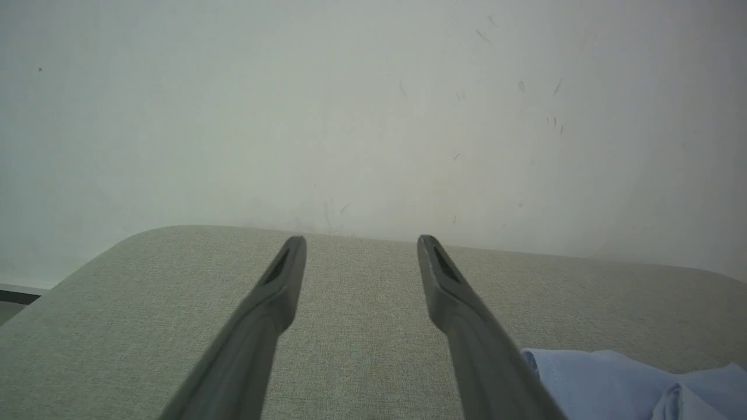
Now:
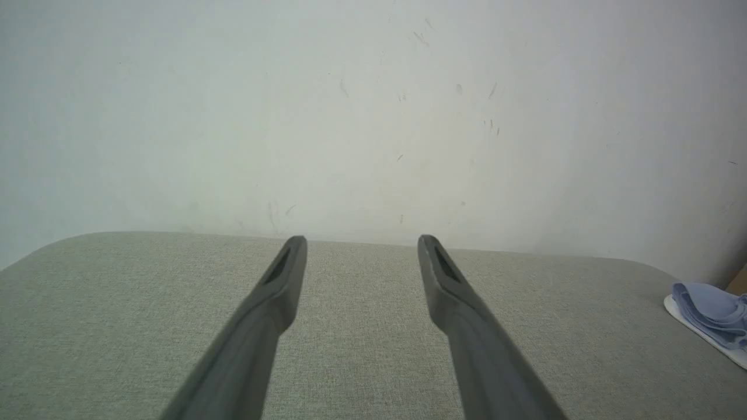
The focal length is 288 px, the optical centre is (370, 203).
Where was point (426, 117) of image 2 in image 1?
[485, 116]
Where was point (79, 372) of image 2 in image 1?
[176, 351]
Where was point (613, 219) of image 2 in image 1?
[686, 224]
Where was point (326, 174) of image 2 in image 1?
[381, 173]
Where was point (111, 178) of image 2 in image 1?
[185, 176]
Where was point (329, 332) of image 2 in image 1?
[399, 328]
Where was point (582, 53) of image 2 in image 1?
[655, 47]
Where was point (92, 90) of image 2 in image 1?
[171, 95]
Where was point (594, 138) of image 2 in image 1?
[668, 137]
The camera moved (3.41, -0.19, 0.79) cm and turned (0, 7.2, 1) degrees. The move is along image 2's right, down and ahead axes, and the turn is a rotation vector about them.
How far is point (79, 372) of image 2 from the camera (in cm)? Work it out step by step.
Match in image 1: (176, 351)
Lens distortion: too large to triangulate
Estimated depth ≈ 21.1 cm
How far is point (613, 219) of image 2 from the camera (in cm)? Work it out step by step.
Match in image 1: (686, 224)
Lens distortion: too large to triangulate
Estimated depth ≈ 67.0 cm
